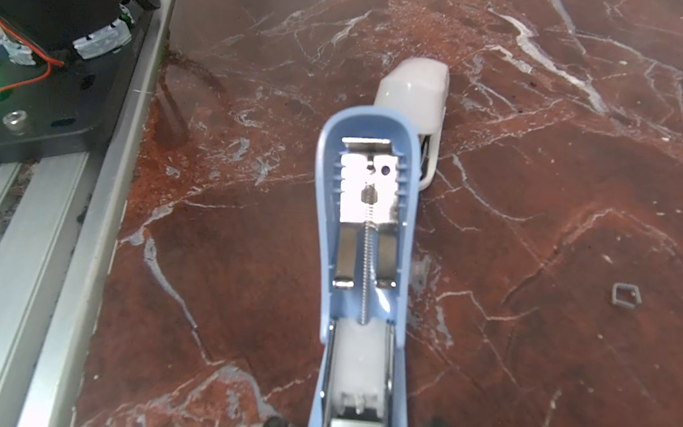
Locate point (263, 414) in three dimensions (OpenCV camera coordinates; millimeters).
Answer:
(-21, 52, 104)

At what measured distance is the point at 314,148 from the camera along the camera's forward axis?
0.589 ft

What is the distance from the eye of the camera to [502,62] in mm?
224

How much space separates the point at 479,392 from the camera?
0.346 feet

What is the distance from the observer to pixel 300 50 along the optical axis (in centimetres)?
24.5

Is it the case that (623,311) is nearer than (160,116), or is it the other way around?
(623,311)

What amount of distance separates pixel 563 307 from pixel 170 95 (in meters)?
0.213

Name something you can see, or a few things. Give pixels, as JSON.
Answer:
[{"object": "small white stapler", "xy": [411, 89]}]

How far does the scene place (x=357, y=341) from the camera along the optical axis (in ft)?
0.332

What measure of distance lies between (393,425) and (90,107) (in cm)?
19.4

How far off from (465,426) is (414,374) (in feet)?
0.059

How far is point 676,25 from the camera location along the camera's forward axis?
0.808 feet

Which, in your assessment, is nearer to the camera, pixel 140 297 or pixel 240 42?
pixel 140 297

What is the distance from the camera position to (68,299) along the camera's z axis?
0.432 ft

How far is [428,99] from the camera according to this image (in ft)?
0.445

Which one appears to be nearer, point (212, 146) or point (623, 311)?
point (623, 311)

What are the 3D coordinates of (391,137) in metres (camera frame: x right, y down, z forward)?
(0.013, -0.019, 0.102)

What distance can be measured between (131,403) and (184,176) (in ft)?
0.300
